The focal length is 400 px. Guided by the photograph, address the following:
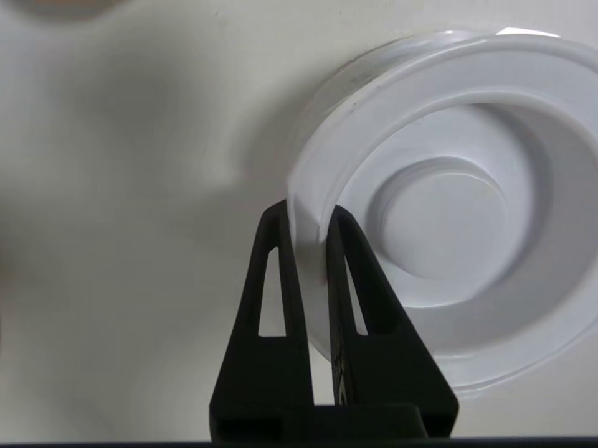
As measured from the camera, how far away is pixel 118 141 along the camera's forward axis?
0.509 feet

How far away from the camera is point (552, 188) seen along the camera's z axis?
5.43 inches

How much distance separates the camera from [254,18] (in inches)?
5.18

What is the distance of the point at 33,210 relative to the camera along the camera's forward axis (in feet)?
0.57

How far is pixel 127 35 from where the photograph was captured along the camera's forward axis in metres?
0.14

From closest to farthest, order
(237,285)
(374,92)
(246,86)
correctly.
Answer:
1. (374,92)
2. (246,86)
3. (237,285)

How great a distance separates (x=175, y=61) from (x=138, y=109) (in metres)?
0.02

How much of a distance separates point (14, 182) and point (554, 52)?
0.20 meters

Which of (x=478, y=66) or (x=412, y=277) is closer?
(x=478, y=66)

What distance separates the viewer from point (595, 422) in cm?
20.5

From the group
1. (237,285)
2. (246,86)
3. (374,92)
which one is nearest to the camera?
(374,92)

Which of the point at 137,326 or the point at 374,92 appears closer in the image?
the point at 374,92

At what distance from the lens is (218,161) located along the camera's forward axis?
0.15m

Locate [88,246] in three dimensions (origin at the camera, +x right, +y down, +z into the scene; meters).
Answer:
(-0.098, 0.010, 0.179)

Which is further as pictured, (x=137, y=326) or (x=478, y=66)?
(x=137, y=326)

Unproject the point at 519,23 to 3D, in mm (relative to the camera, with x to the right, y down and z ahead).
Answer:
(67, -61, 126)

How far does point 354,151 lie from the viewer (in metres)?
0.12

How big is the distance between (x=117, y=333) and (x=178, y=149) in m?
0.11

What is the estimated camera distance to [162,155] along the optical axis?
0.510 ft

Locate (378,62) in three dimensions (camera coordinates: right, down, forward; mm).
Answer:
(25, -52, 131)

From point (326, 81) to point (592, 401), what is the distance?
0.20 m

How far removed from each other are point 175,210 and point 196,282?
1.42 inches

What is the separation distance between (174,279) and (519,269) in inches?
5.50
